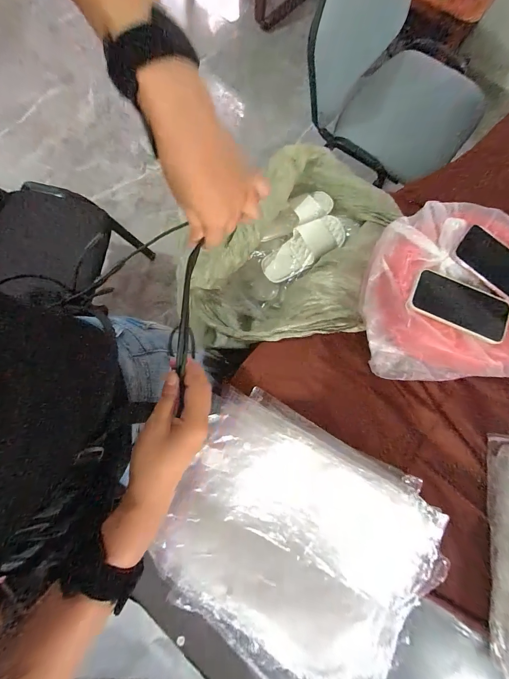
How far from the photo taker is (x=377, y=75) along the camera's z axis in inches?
36.44

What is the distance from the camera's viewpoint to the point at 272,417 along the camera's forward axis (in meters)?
0.54

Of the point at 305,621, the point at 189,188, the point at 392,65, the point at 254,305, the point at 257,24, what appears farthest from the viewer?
the point at 257,24

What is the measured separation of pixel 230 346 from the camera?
0.87 meters

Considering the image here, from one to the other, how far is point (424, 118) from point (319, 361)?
1.07 meters

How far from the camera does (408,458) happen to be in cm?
56.3

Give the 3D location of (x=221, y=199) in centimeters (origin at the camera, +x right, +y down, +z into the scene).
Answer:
(-2.9, -12.6, 24.2)

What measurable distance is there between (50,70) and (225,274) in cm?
170.1

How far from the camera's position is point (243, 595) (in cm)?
50.5

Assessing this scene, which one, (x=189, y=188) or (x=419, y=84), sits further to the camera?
(x=419, y=84)

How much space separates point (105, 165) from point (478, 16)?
1599 mm

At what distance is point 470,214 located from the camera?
0.49 meters

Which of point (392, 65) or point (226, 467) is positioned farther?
point (392, 65)

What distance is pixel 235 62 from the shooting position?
1.43 meters

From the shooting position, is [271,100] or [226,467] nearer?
[226,467]

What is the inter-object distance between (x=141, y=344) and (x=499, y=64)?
71.00 inches

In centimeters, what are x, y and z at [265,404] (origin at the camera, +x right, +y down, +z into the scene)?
(2.1, 11.9, 55.8)

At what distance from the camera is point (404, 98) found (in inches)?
38.26

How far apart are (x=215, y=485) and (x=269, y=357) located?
0.26m

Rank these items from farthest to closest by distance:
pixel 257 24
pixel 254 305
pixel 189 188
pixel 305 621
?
pixel 257 24 > pixel 254 305 > pixel 305 621 > pixel 189 188

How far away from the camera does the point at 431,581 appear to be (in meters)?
0.44

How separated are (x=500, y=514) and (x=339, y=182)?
74.1 centimetres

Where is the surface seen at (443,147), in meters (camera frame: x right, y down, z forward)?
(0.733, -0.748, 1.050)
